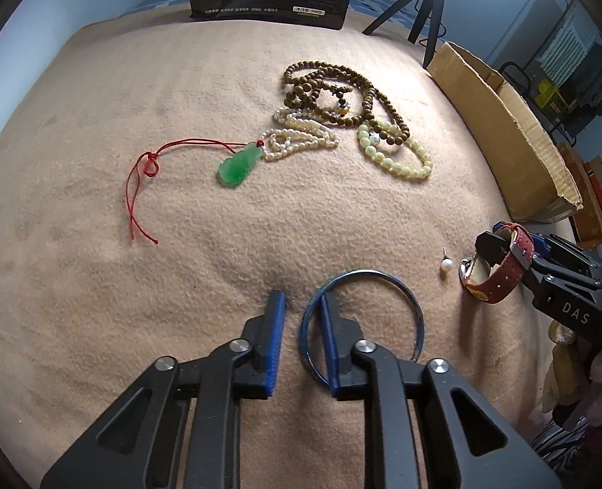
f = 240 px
Q1. What's the camera's distance to pixel (448, 337)? In centimeters, please.
A1. ~12.7 cm

Q2. From this vantage point, how far off is pixel (225, 98)? In centimeters, please.
A2. ~15.9 cm

Q3. How far into the scene is pixel (500, 254), counting from the camera? In centimeters, please.
A3. ~12.5 cm

Q4. Roughly how much farther back than pixel (115, 254) is pixel (464, 211)? In centimeters, please.
A4. ~5.6 cm

Q5. Checking: how far is pixel (417, 353) from my camera right now? In centimeters, please.
A5. ~11.9 cm

Q6. How far off is pixel (116, 209) from whoever took this picture? In centimeters, please.
A6. ~11.6 cm

Q7. what is distance between pixel (116, 209) and pixel (448, 337)
In centimeters, please.
A7. ~22.1 cm

